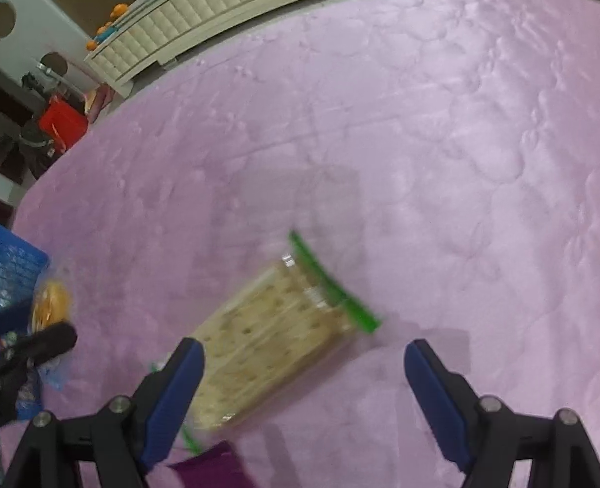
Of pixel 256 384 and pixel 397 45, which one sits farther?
pixel 397 45

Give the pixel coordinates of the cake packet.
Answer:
(52, 301)

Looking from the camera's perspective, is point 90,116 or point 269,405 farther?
point 90,116

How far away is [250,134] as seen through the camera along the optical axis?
0.723 ft

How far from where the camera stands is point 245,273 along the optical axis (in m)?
0.18

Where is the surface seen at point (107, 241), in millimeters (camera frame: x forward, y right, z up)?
(246, -182, 4)

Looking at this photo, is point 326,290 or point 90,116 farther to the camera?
point 90,116

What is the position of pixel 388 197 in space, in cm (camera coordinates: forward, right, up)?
(16.3, 4.9, 2.7)

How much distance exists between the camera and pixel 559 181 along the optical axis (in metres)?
0.13

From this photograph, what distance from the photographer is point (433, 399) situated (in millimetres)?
79

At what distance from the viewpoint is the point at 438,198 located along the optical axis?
0.15m

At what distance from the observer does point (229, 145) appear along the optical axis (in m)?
0.23

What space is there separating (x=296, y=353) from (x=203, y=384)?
0.194ft

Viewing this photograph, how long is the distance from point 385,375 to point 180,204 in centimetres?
18.7

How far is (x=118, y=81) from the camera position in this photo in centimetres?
128.9

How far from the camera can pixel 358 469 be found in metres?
0.12

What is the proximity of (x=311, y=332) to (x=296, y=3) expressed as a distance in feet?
5.04

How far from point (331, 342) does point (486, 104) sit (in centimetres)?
18.1

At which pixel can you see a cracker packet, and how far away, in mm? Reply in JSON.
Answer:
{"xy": [273, 340], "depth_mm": 145}
